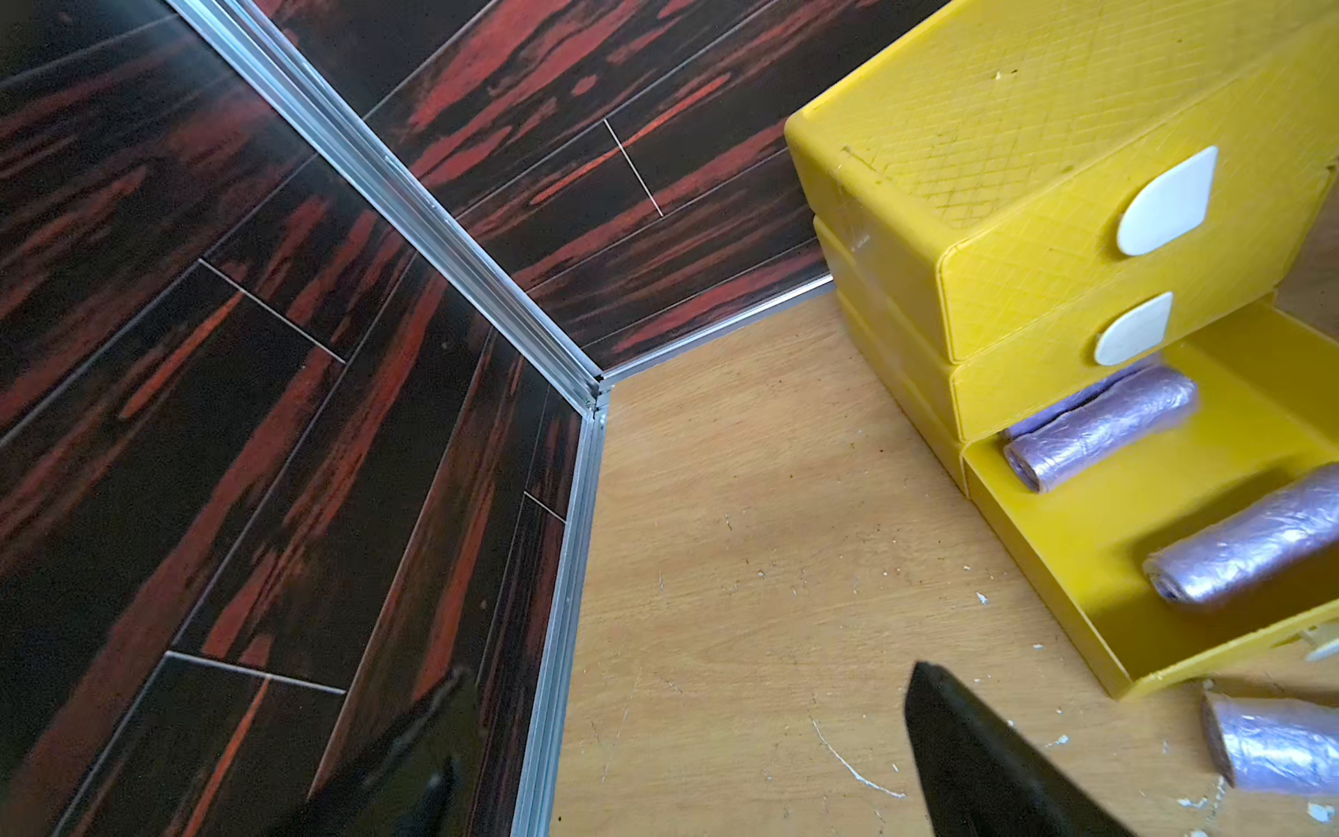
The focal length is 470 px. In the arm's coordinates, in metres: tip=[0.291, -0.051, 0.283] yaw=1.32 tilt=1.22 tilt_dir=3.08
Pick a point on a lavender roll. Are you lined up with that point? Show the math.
Lavender roll: at (1146, 402)
Where the gripper would land if lowered straight down: (895, 798)
Error right in the image: about 0.208 m
Error up in the image: about 0.177 m
Image right, in the arm's axes = (cos(yaw), sin(yaw)) = (cos(1.32), sin(1.32)) = (0.248, 0.969)
Image up, in the arm's axes = (-sin(yaw), cos(yaw)) = (-0.969, 0.248)
Move = error right * image right + error up * image up = 0.208 * (0.248, 0.969) + 0.177 * (-0.969, 0.248) = (-0.120, 0.245) m
Goal = tip + move = (0.291, -0.051) + (-0.120, 0.245) = (0.171, 0.194) m
Distance to move = sqrt((-0.120)^2 + 0.245^2) = 0.273 m
Lined up (within 0.02 m)? 0.273 >= 0.02, so no
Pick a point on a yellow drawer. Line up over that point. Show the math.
Yellow drawer: at (978, 155)
Where the gripper would land if lowered straight down: (895, 798)
Error right in the image: about 0.132 m
Error up in the image: about 0.219 m
Image right, in the arm's axes = (cos(yaw), sin(yaw)) = (cos(1.32), sin(1.32)) = (0.248, 0.969)
Image up, in the arm's axes = (-sin(yaw), cos(yaw)) = (-0.969, 0.248)
Move = error right * image right + error up * image up = 0.132 * (0.248, 0.969) + 0.219 * (-0.969, 0.248) = (-0.179, 0.182) m
Goal = tip + move = (0.291, -0.051) + (-0.179, 0.182) = (0.112, 0.131) m
Distance to move = sqrt((-0.179)^2 + 0.182^2) = 0.255 m
Lined up before the move (within 0.02 m)? 0.255 >= 0.02, so no
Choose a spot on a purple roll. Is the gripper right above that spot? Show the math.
Purple roll: at (1215, 568)
Where the gripper would land if lowered straight down: (895, 798)
Error right in the image: about 0.191 m
Error up in the image: about 0.082 m
Image right, in the arm's axes = (cos(yaw), sin(yaw)) = (cos(1.32), sin(1.32)) = (0.248, 0.969)
Image up, in the arm's axes = (-sin(yaw), cos(yaw)) = (-0.969, 0.248)
Move = error right * image right + error up * image up = 0.191 * (0.248, 0.969) + 0.082 * (-0.969, 0.248) = (-0.032, 0.205) m
Goal = tip + move = (0.291, -0.051) + (-0.032, 0.205) = (0.259, 0.154) m
Distance to move = sqrt((-0.032)^2 + 0.205^2) = 0.207 m
Lined up (within 0.02 m)? 0.207 >= 0.02, so no
